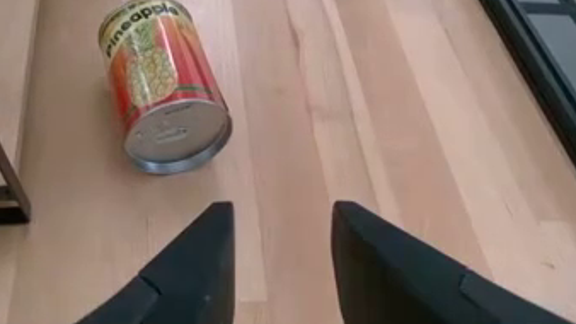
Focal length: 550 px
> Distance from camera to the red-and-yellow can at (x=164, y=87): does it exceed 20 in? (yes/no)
no
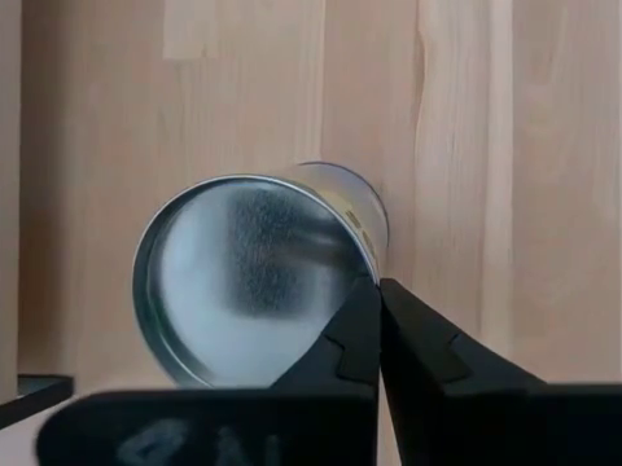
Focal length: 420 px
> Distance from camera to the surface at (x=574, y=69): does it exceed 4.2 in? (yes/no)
yes
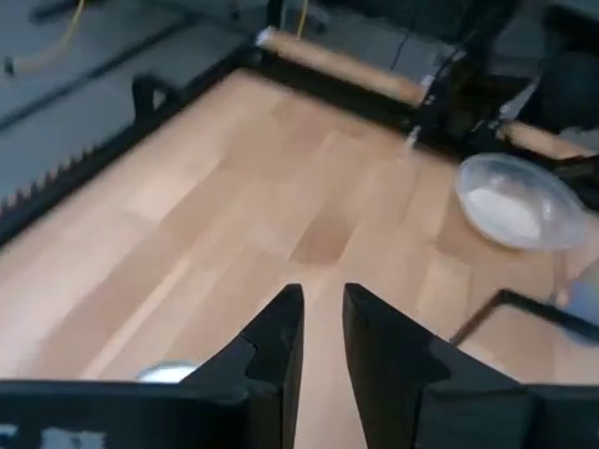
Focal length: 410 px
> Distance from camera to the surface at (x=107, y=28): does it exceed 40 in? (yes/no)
yes
